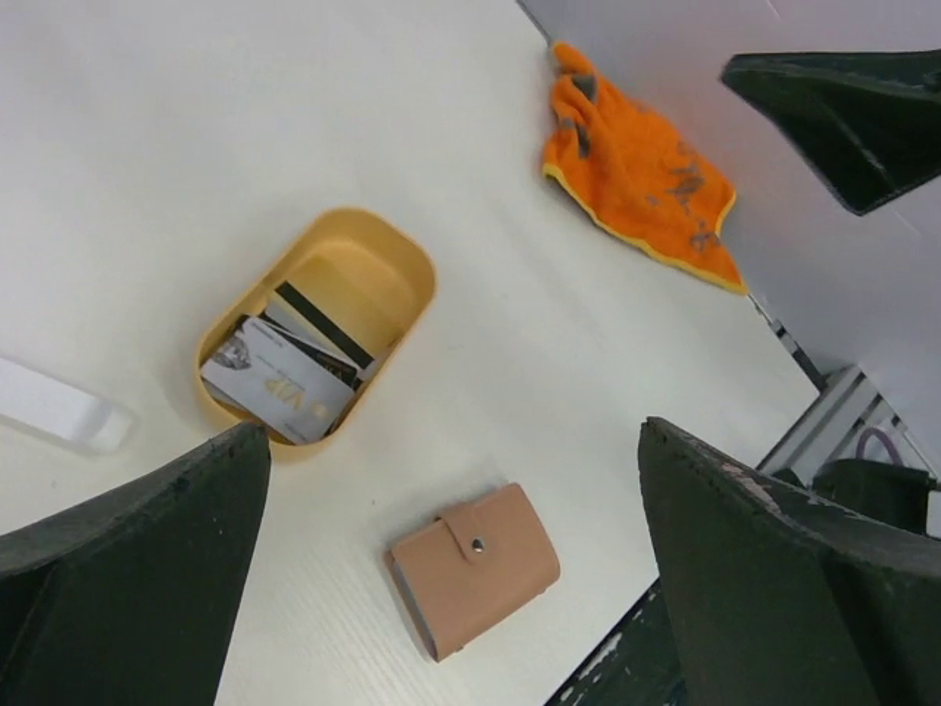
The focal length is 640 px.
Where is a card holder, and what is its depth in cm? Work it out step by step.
Pixel: (474, 565)
Endpoints: (439, 516), (505, 615)
Size in pixels = √((505 - 439)² + (615 - 516)²) = 119 px
True size ≈ 7.6 cm
Depth = focal length · true size / size in pixels = 640 · 7.6 / 119 = 40.9 cm
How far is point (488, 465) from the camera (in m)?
0.471
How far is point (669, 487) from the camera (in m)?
0.125
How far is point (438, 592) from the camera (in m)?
0.394
